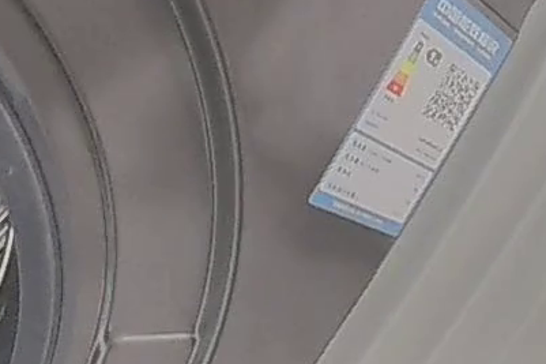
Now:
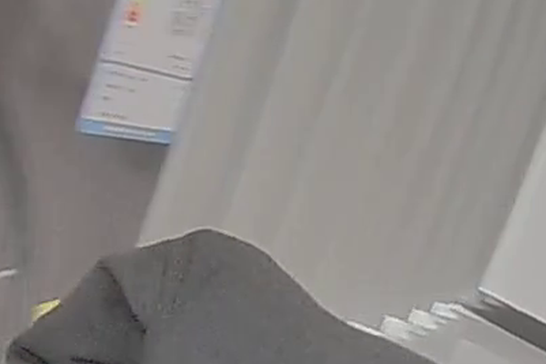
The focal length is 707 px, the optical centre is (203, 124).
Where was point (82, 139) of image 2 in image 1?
[309, 212]
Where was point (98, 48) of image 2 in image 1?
[354, 115]
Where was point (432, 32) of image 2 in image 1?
out of view
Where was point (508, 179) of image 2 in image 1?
out of view
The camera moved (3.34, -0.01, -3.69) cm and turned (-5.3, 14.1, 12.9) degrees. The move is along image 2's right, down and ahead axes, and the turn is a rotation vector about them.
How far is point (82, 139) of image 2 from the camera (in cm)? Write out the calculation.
In image 1: (309, 212)
Lens distortion: small
Corrected for the turn = (309, 212) rotated by (5.3, -14.1, -12.9) degrees = (145, 140)
Disparity in x = 145 - 82 = 63 px
Pixels from centre = 145 - 203 = -58 px
Depth = (focal length * move right - pixels from centre * move ahead) / disparity = (707 * 3.34 - (-58) * (-3.69)) / 63 = (2361.38 - 214.02) / 63 = 2147.36 / 63 = 34.1 cm
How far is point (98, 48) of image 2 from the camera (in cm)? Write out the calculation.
In image 1: (354, 115)
Lens distortion: small
Corrected for the turn = (354, 115) rotated by (5.3, -14.1, -12.9) degrees = (166, 37)
Disparity in x = 166 - 98 = 68 px
Pixels from centre = 166 - 203 = -37 px
Depth = (focal length * move right - pixels from centre * move ahead) / disparity = (707 * 3.34 - (-37) * (-3.69)) / 68 = (2361.38 - 136.53) / 68 = 2224.85 / 68 = 32.7 cm
